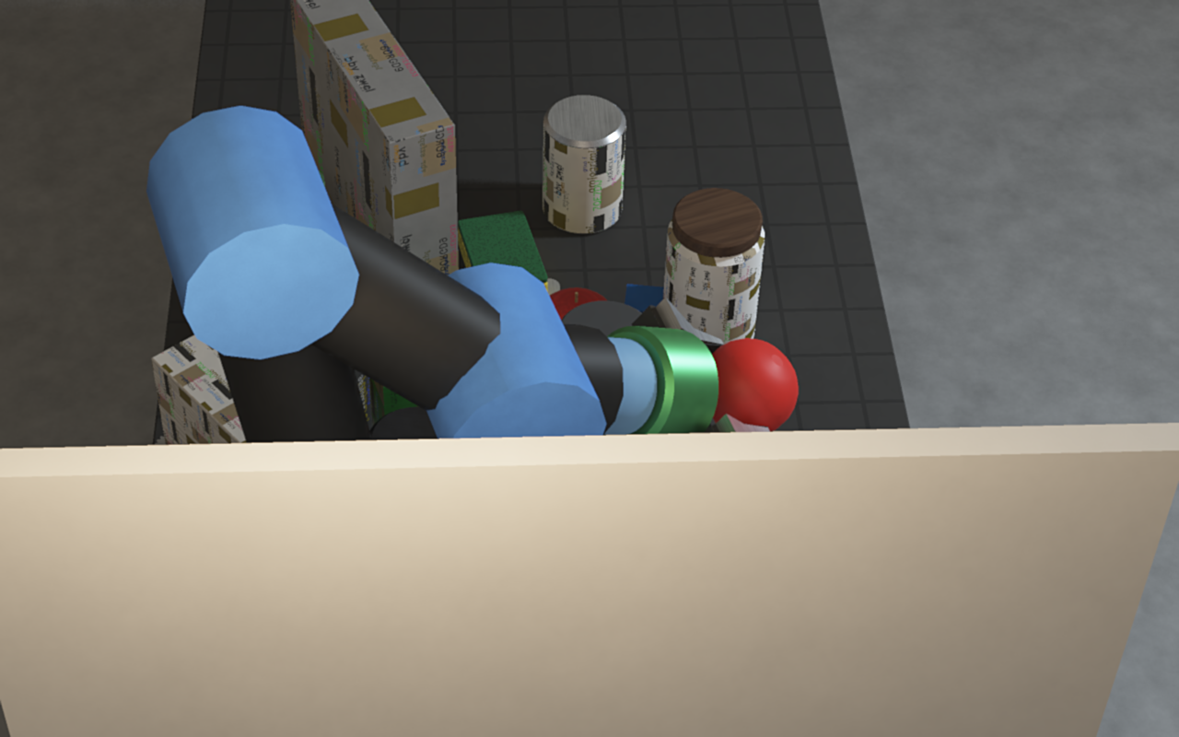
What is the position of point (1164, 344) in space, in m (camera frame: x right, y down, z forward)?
(0.758, -0.032, 2.877)

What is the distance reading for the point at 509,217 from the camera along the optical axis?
198.4 centimetres

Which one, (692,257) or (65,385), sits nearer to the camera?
(692,257)

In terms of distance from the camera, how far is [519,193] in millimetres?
2052

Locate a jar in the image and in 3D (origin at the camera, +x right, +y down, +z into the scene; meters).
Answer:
[716, 262], at (0.105, -0.088, 1.807)

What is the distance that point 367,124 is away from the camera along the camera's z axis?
5.667 ft

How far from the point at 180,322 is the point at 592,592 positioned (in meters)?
0.80

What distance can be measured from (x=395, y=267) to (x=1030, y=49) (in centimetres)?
223.4

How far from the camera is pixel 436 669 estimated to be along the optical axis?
126.6cm

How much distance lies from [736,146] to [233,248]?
983mm

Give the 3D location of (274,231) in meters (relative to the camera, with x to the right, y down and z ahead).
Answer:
(-0.173, -0.075, 1.199)

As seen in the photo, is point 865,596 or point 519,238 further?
point 519,238

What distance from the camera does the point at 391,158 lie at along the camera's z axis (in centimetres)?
169.7

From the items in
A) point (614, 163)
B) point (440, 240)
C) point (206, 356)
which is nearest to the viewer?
point (206, 356)

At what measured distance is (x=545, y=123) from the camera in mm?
1956

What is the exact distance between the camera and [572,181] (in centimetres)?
196.4

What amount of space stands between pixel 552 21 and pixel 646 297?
1.489 feet

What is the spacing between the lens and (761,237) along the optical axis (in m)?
1.83
